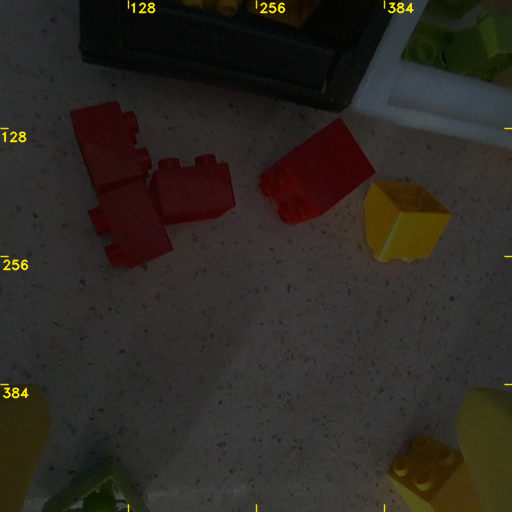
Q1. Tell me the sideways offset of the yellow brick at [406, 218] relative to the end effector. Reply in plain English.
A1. Around 7.5 centimetres to the right.

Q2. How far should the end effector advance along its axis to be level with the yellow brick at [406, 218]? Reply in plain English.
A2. Looks like 12.3 centimetres.

